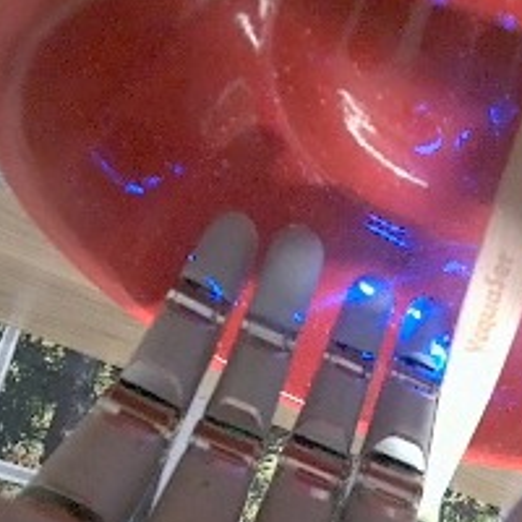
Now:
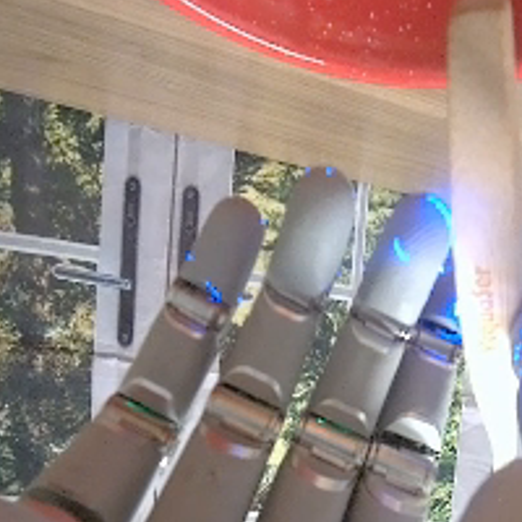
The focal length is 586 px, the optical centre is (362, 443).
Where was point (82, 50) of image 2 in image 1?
[141, 335]
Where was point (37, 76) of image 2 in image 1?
[98, 345]
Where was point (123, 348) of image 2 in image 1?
out of view
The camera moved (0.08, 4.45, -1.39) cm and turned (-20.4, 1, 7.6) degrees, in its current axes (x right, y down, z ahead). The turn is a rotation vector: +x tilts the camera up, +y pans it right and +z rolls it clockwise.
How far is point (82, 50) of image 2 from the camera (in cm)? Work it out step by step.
Match in image 1: (141, 335)
Lens distortion: small, but non-square pixels can throw off triangulation
Depth by eye ≈ 35.6 cm
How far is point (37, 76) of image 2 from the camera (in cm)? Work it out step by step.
Match in image 1: (98, 345)
Lens distortion: small, but non-square pixels can throw off triangulation
Depth by eye ≈ 40.5 cm
